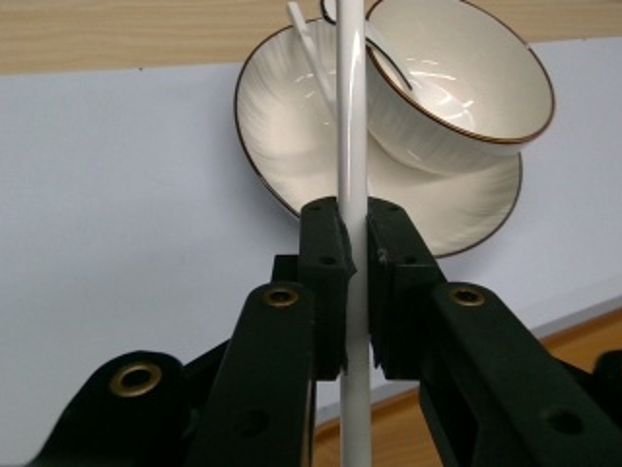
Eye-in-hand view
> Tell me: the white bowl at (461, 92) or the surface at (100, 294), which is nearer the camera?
The surface at (100, 294).
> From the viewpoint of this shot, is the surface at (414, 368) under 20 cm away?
Yes.
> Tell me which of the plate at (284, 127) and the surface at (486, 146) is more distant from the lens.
The plate at (284, 127).
